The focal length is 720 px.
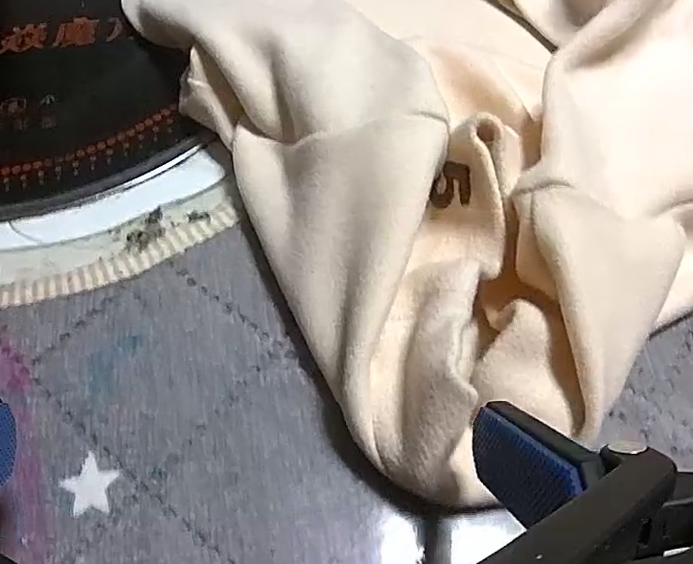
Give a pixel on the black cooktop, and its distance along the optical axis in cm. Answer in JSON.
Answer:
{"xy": [12, 105], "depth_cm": 26.9}

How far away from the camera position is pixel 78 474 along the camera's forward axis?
174mm

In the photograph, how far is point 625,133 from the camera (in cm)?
22.0

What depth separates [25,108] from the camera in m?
0.27

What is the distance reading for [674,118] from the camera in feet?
0.77

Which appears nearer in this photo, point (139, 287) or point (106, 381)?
point (106, 381)

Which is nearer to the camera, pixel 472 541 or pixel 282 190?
pixel 472 541

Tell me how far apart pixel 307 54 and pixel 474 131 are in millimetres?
67

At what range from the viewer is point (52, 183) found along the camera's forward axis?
24.2 cm

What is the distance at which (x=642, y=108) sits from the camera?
0.23m

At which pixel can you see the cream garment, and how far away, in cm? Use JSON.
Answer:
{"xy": [482, 134], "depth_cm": 19.9}

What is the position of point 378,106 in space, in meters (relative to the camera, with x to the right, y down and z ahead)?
(0.010, -0.051, 0.205)

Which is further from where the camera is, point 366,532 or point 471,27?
point 471,27

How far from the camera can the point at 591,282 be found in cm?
17.7

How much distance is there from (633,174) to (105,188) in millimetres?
179

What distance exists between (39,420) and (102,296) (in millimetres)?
45

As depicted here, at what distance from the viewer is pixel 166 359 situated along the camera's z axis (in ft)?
0.65

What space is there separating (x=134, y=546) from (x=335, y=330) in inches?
3.02

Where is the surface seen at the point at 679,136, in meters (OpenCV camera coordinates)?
(0.118, -0.048, 0.227)
